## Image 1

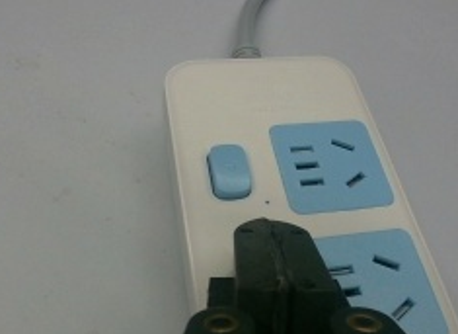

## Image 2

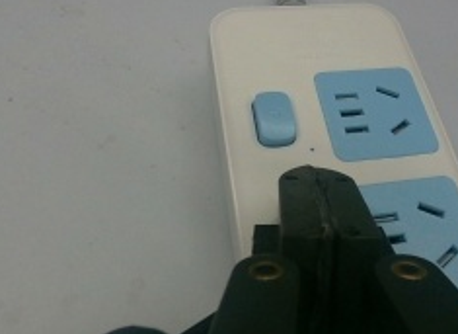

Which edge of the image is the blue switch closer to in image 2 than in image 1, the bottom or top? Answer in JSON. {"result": "top"}
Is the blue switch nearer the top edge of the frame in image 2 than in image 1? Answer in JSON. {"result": "yes"}
